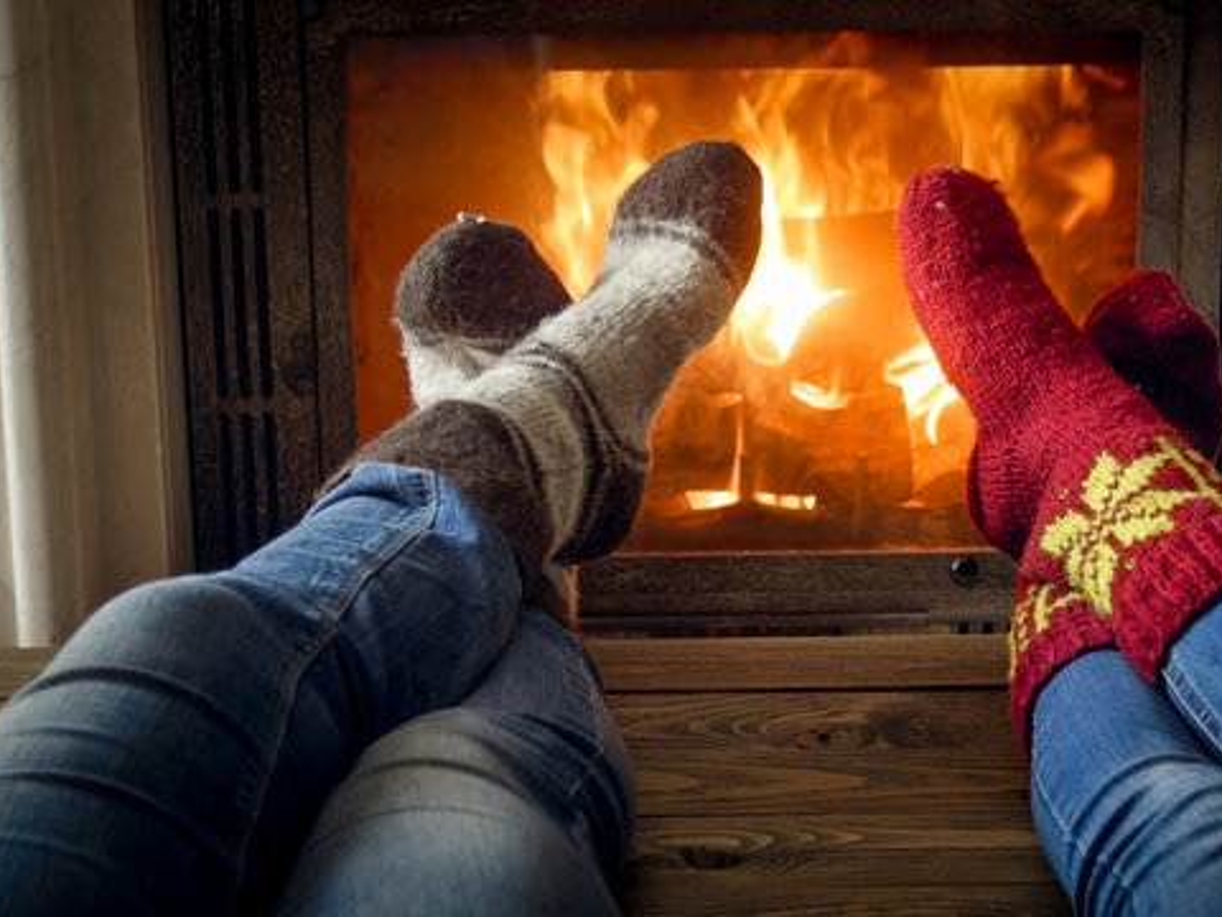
[request] Find the distance between the gray knitted sock located at (596, 373) and the camera.
[reply] about 995 millimeters
[request] Measured side to side, is the red knitted sock located at (1067, 454) larger than 70 millimeters?
[reply] yes
[request] I'm about to grab the gray knitted sock located at (596, 373). How wide is it?
[reply] about 91 millimeters
[request] What's the distance between the gray knitted sock located at (596, 373) and the red knitted sock located at (1067, 454)?
[reply] about 293 millimeters
